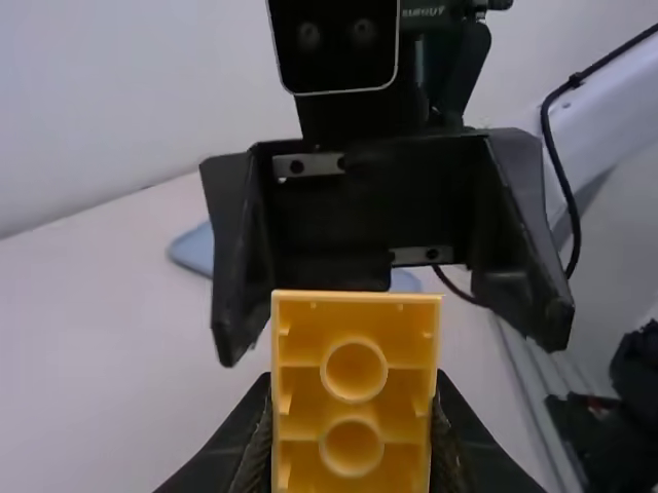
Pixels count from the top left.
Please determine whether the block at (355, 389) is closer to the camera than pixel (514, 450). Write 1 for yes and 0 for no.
1

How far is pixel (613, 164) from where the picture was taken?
roughly 24.8 cm

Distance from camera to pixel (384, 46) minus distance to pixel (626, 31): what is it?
roughly -61.1 cm

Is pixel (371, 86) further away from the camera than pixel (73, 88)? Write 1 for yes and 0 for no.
0

